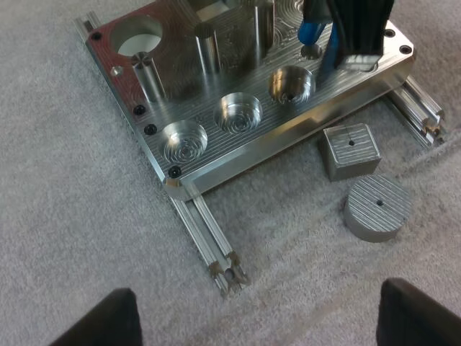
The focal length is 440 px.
Question: Estimate the round grey disc's real width, not how big it looks in the image. Use metres.
Answer: 0.046

Question: Let's figure out how wide the square block at pixel (349, 151) is. Use metres.
Answer: 0.043

Question: How far away from the viewer does the square block at pixel (349, 151) sit? Use metres.
Answer: 0.355

Question: Guess how far the round grey disc is from the lens. Use metres.
Answer: 0.339

